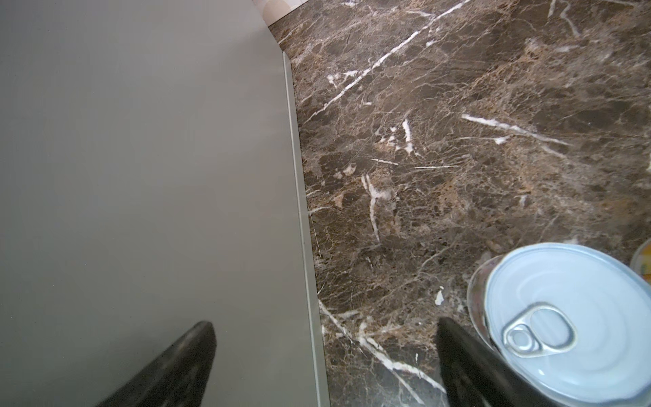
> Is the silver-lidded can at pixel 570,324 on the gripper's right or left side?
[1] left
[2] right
[2]
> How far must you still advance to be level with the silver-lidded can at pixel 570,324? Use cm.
1.5 cm
